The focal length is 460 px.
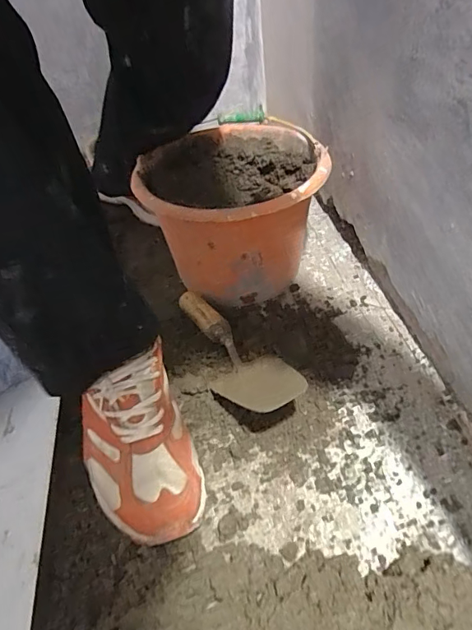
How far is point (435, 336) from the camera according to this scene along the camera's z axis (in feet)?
1.782

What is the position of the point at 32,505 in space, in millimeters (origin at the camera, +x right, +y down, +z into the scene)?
(-190, 177, 431)

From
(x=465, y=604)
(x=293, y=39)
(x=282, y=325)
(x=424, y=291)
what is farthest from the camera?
(x=293, y=39)

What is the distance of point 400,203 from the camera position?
0.566m

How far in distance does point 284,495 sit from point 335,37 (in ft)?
2.059

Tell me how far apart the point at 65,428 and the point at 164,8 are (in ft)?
1.527

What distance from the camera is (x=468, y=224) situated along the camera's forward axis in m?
0.442

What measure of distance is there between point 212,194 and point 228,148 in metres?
0.094

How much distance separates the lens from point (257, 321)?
0.635 m

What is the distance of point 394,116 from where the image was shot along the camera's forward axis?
1.761 ft

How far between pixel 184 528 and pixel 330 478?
157 mm

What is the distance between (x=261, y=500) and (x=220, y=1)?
54.0cm

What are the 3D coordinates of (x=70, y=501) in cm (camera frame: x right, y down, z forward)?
(-16.4, 18.4, 45.8)

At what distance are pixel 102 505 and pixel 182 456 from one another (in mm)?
91

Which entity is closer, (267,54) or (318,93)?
(318,93)

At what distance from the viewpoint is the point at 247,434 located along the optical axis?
1.711 feet

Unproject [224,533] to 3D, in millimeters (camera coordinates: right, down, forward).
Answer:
(-10, 206, 436)

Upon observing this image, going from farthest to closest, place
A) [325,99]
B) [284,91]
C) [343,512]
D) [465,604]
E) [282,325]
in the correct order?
[284,91], [325,99], [282,325], [343,512], [465,604]

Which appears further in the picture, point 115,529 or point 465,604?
point 115,529

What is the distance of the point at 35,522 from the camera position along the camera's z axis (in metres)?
0.419

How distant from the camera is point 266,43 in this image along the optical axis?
103.0cm

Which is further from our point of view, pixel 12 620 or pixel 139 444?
pixel 139 444

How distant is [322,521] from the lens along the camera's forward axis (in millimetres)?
443
